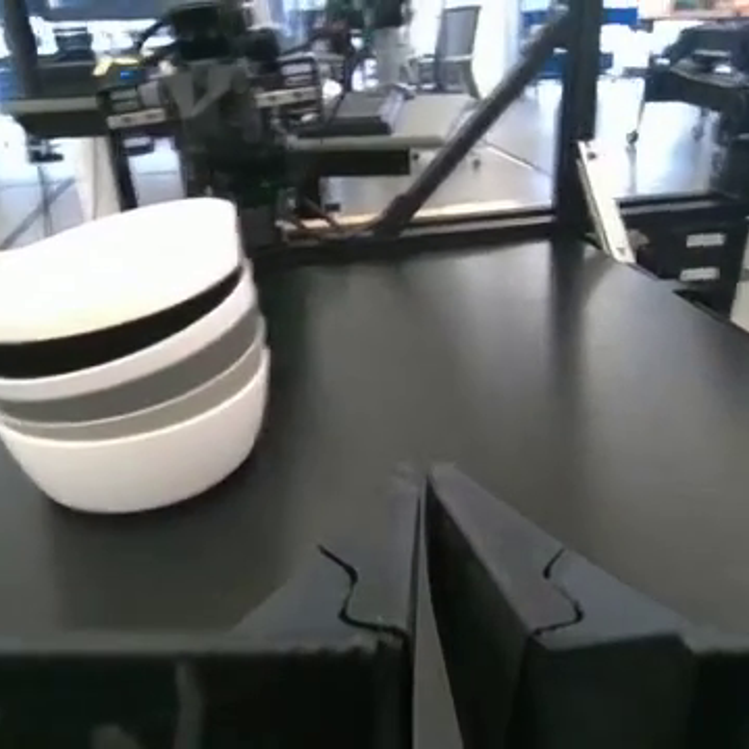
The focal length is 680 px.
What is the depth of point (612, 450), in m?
0.410
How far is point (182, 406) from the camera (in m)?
0.346
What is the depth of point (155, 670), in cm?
3.5
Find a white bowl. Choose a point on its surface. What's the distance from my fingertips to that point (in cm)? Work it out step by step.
Where the fingertips would meet: pixel (421, 498), depth ~ 11.0 cm
White bowl: pixel (130, 475), depth ~ 35.1 cm
Ahead = object depth - fingertip depth = 35.1 - 11.0 = 24.1 cm
Right of the fingertips ~ -13.0 cm
Down from the fingertips ~ 3.0 cm
Total distance = sqrt(ahead**2 + right**2 + down**2) = sqrt(24.1**2 + (-13.0)**2 + 3.0**2) = 27.5 cm
